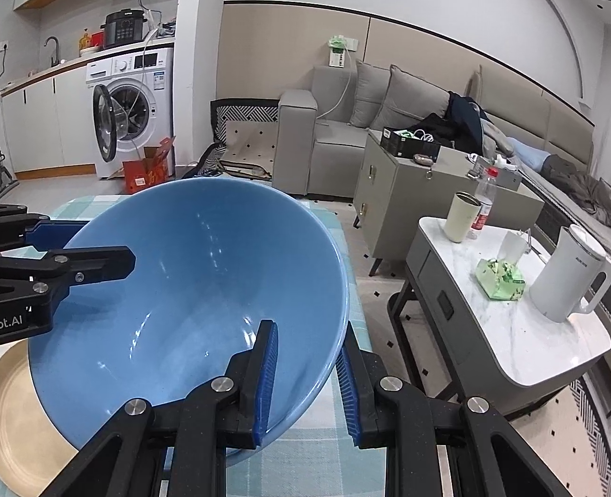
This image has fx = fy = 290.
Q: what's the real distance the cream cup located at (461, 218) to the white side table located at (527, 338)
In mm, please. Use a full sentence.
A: The direct distance between the cream cup located at (461, 218) and the white side table located at (527, 338) works out to 366mm.
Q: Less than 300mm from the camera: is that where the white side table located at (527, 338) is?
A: No.
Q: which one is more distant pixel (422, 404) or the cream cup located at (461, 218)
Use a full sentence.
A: When pixel (422, 404) and the cream cup located at (461, 218) are compared by camera distance, the farther is the cream cup located at (461, 218).
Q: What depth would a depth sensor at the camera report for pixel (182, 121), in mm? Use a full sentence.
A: Pixel (182, 121) lies at roughly 1489mm from the camera.
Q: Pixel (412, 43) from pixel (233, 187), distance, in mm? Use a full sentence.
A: The segment joining pixel (412, 43) and pixel (233, 187) has a length of 2226mm.
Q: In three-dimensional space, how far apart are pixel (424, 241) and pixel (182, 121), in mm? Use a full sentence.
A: A string stretched from pixel (424, 241) to pixel (182, 121) would measure 1479mm.
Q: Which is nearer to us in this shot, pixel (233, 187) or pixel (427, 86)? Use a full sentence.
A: For pixel (233, 187) versus pixel (427, 86), closer to the camera is pixel (233, 187).
